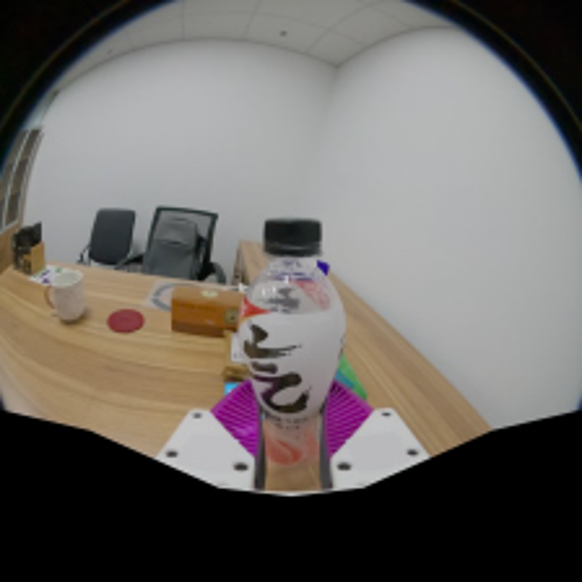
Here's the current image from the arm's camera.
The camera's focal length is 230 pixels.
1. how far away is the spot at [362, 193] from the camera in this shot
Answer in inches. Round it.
Somewhere near 40 in.
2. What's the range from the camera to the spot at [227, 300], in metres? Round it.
Estimated at 0.44 m.
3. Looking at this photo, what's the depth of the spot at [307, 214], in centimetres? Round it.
Around 158 cm.
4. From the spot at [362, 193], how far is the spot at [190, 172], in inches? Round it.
About 49 in.
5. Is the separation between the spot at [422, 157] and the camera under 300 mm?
No.
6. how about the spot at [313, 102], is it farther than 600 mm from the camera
Yes.
